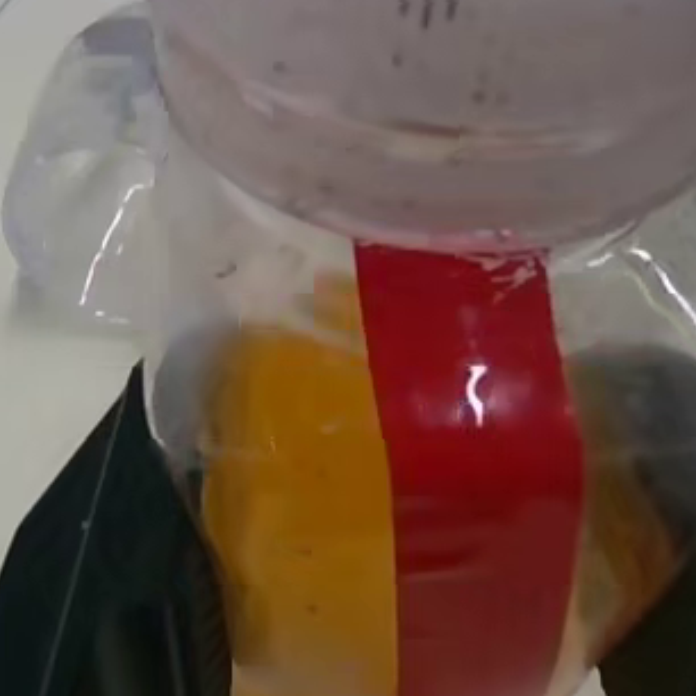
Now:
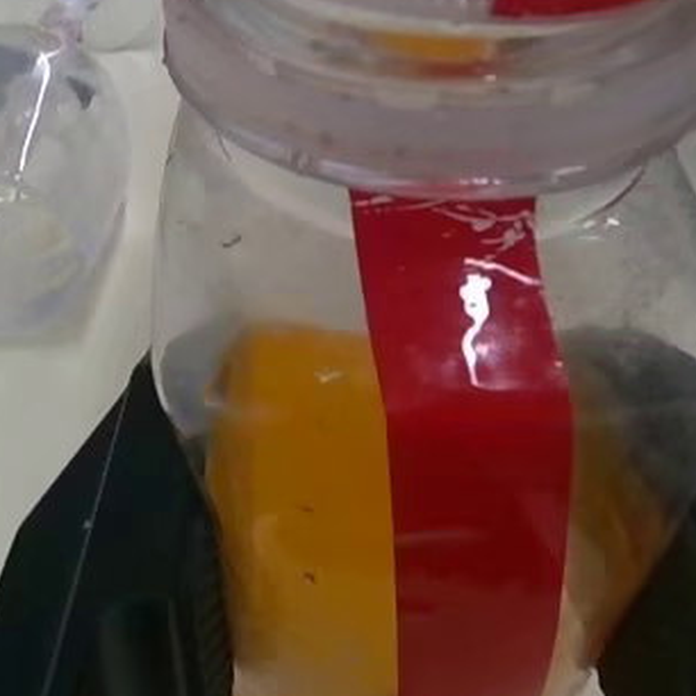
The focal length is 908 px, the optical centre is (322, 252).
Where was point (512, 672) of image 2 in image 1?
on the gripper
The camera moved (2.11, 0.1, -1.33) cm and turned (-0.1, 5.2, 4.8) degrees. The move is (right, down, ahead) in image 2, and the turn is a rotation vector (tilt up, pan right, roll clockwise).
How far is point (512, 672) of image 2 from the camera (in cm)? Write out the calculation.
Match in image 1: it moves with the camera, so can't triangulate
Depth by eye ≈ 6.7 cm
